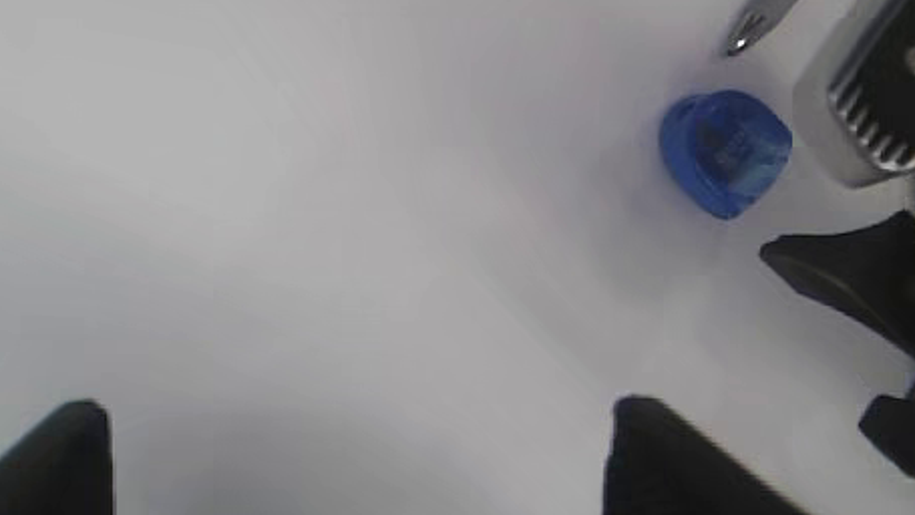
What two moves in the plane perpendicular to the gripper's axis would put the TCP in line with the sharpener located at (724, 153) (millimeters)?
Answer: Right: 120 mm, then down: 25 mm.
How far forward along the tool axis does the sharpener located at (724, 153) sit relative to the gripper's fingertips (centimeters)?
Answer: 20.5 cm.
